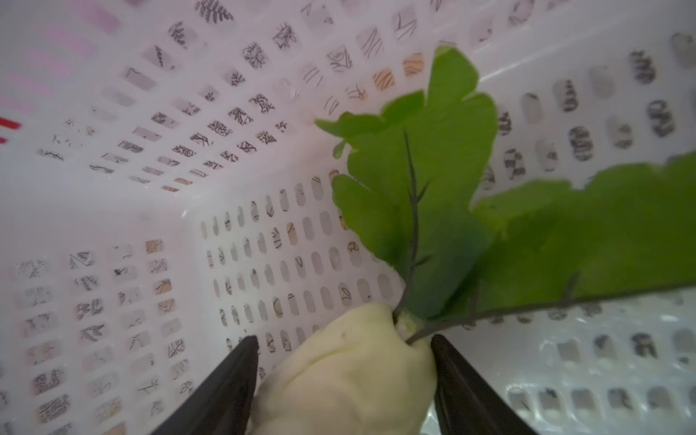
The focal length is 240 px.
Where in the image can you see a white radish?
(351,376)

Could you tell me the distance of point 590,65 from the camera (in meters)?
0.081

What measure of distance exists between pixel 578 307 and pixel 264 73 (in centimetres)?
13.0

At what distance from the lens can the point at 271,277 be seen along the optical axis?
0.129m

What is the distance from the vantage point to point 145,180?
120 millimetres

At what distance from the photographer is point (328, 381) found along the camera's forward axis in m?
0.073

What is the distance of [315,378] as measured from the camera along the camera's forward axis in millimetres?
74

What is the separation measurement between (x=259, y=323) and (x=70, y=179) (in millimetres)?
103

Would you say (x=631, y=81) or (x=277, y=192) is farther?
(x=277, y=192)

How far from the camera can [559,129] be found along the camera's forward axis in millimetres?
84

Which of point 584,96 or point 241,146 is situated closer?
point 584,96

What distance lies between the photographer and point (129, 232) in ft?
0.419

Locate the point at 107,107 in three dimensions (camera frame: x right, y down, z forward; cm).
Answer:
(-7.6, -3.1, 7.8)

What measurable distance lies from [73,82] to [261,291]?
10.2cm

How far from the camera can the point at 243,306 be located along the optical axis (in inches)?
5.34

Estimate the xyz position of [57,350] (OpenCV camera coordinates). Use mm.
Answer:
(-120, 55, 102)
